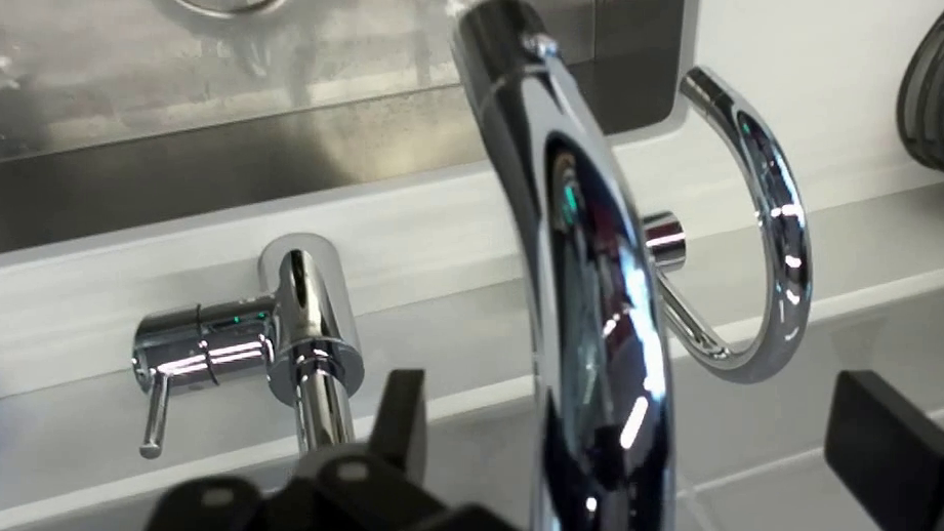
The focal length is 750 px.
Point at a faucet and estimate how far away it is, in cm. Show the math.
Location: (281, 333)
Opposite edges: (132, 356), (357, 338)
Span in the image = sqrt((357 - 132)^2 + (356 - 338)^2) = 226 px
Real span ≈ 12.1 cm
Depth = focal length * real span / span in the image = 750 * 12.1 / 226 = 40.2 cm
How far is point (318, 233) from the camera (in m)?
0.489
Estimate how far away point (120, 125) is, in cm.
57.4
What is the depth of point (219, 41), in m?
0.563
